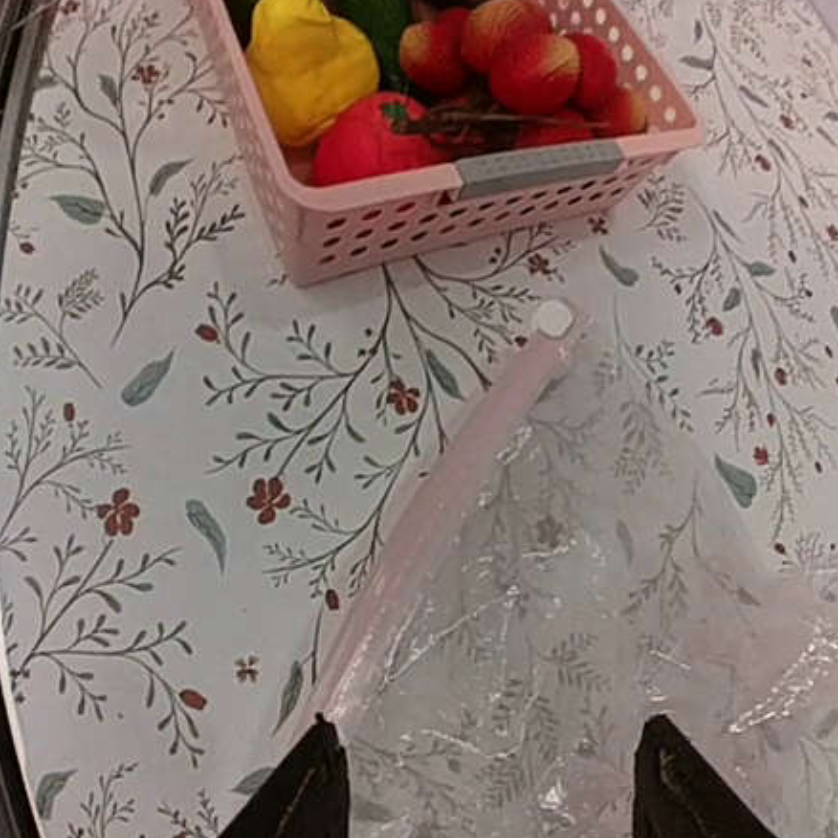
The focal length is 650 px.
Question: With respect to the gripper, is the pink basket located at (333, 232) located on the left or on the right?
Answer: My answer: left.

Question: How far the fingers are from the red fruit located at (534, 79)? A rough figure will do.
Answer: My estimate: 231 mm.

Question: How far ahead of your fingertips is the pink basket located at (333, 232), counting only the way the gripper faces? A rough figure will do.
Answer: Around 190 mm forward.

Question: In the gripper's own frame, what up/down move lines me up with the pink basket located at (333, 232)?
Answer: You'd move 48 mm up.

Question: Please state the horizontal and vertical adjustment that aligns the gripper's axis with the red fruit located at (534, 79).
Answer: Go 21 mm right and 107 mm up.

